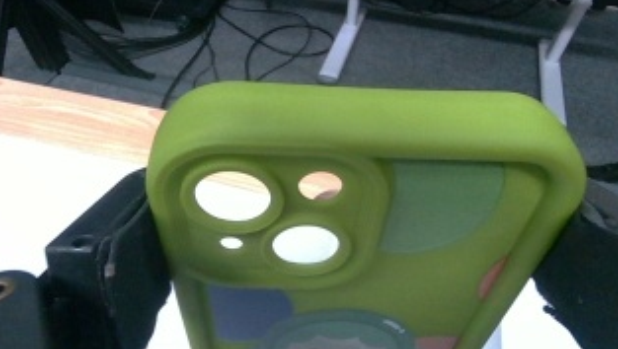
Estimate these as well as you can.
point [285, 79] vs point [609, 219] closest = Point [609, 219]
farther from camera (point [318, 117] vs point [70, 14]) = Point [70, 14]
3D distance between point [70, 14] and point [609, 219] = 1606 millimeters
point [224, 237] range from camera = 80 millimeters
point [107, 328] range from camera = 67 millimeters
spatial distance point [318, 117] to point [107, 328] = 47 millimeters
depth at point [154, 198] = 73 millimeters
